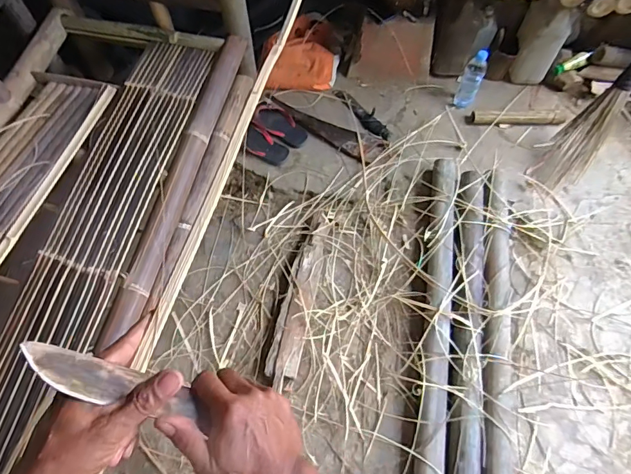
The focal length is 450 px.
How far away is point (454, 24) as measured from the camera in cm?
139.9

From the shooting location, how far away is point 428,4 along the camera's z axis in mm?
1382

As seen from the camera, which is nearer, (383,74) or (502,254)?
(502,254)

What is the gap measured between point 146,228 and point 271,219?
1.448 feet

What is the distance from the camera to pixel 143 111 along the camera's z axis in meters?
1.236

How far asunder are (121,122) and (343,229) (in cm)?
71.9

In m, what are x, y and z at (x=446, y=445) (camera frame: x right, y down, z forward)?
(0.324, 0.520, 1.134)

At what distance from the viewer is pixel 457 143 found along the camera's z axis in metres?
1.514

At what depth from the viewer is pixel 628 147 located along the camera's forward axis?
1506 millimetres

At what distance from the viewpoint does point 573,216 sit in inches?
56.01

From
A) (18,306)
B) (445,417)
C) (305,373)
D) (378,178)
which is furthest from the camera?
(378,178)

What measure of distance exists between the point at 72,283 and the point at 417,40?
1.235 metres

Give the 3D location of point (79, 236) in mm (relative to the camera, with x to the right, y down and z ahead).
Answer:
(-587, -1, 1094)

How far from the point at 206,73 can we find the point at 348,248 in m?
0.668

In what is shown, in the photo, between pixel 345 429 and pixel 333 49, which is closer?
pixel 345 429

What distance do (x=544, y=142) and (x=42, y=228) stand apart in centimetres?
150.6

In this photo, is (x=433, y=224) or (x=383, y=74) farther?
(x=383, y=74)

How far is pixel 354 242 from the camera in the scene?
4.642 ft

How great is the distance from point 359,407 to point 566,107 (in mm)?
1191

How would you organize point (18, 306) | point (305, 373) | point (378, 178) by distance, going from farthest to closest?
point (378, 178) > point (305, 373) > point (18, 306)

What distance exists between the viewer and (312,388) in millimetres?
1268

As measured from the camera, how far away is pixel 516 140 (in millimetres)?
1535

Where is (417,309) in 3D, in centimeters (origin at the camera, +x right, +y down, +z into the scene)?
(29.3, 20.9, 131.0)
